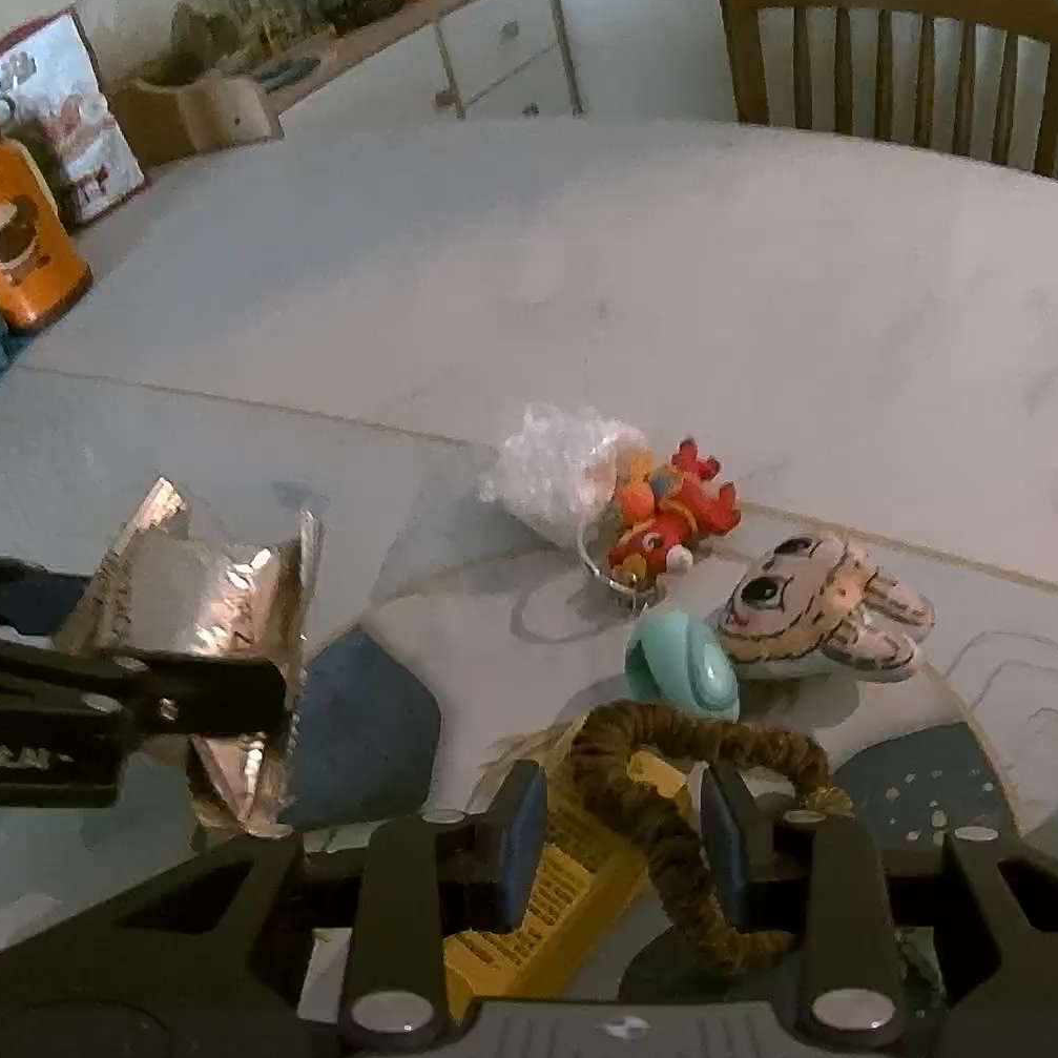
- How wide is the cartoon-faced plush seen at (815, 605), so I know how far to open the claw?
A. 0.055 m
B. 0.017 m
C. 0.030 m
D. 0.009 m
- A. 0.055 m
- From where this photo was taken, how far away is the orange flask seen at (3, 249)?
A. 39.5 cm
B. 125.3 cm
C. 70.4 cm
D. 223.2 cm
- A. 39.5 cm
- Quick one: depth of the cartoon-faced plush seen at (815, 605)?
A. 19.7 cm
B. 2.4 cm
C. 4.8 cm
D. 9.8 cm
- A. 19.7 cm
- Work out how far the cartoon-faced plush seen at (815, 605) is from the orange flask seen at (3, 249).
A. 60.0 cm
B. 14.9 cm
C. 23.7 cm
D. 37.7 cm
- A. 60.0 cm
